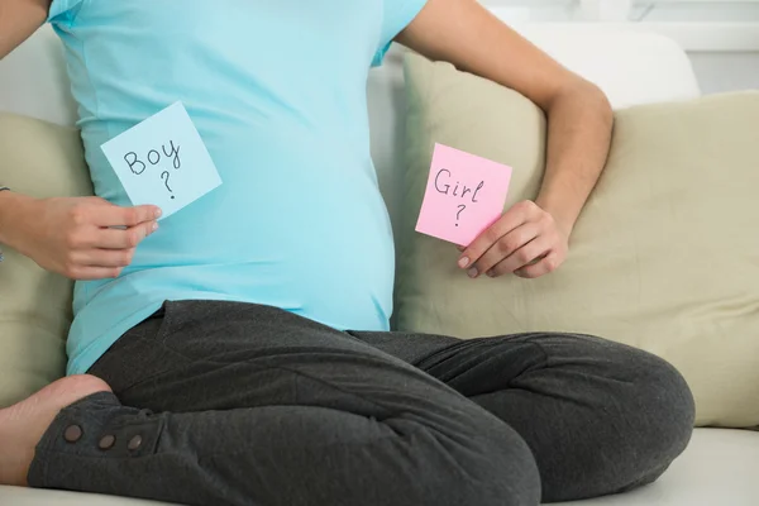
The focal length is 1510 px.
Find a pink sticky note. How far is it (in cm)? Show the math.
Pixel: (462, 195)
Edge pixels: (437, 237), (485, 158)
Size in the image = √((485 - 437)² + (237 - 158)²) = 92 px
True size ≈ 8.2 cm
Depth = focal length · true size / size in the image = 1510 · 8.2 / 92 = 134.6 cm
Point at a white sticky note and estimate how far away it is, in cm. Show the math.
Pixel: (163, 161)
Edge pixels: (115, 137), (215, 187)
Size in the image = √((215 - 115)² + (187 - 137)²) = 112 px
True size ≈ 9.1 cm
Depth = focal length · true size / size in the image = 1510 · 9.1 / 112 = 122.7 cm
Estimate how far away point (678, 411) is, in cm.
116.8
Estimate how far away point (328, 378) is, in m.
1.119
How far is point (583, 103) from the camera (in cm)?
145.6
